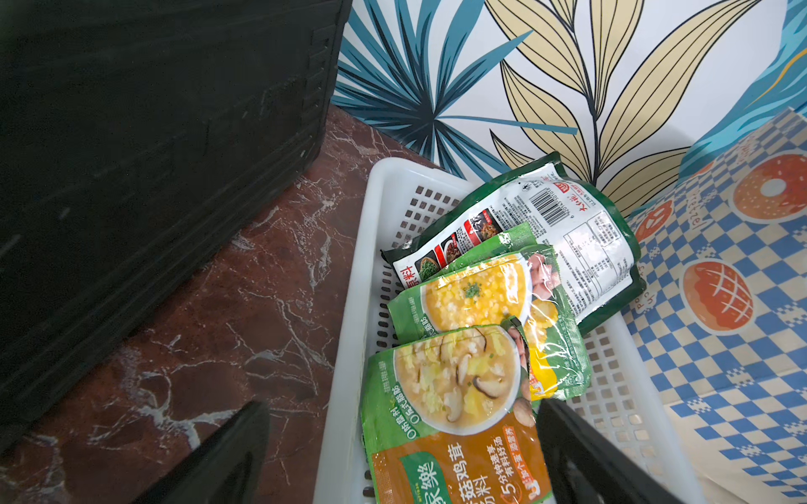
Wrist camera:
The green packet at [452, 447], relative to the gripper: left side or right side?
right
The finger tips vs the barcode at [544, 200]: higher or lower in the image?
lower
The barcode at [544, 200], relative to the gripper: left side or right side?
right
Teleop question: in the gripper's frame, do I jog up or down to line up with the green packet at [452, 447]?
down
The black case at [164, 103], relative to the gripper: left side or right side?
left
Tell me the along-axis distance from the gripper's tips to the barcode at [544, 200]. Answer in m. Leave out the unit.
0.204
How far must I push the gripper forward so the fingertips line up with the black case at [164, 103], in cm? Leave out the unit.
8.8
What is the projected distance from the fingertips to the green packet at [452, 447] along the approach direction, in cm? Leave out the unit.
6.0
